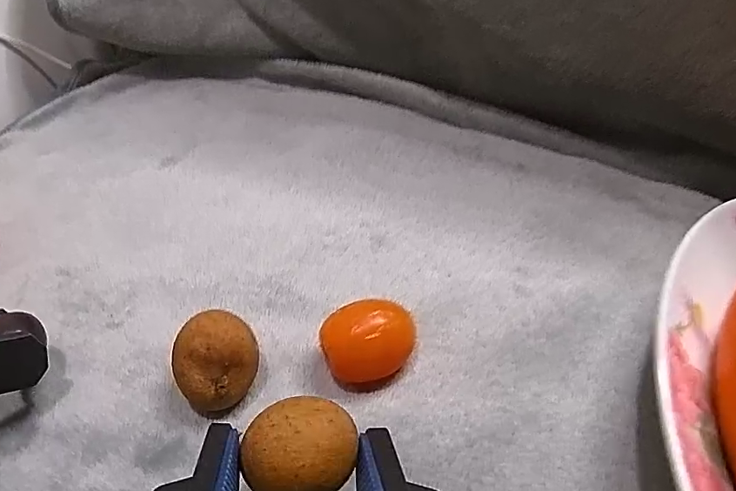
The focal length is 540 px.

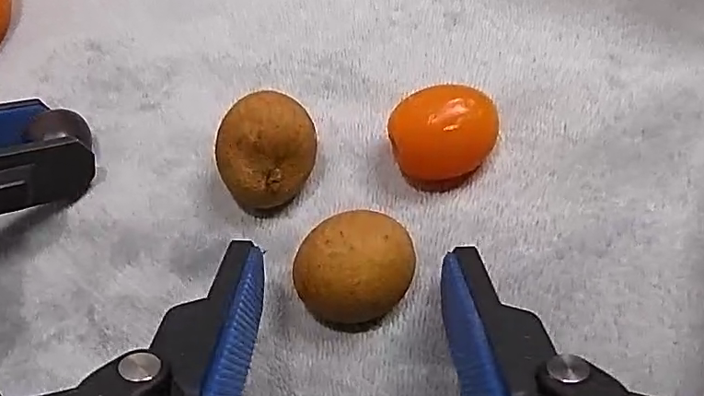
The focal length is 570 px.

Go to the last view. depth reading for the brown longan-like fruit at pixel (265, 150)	0.14 m
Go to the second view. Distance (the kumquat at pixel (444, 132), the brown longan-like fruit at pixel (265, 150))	0.04 m
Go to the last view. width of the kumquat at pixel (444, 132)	0.03 m
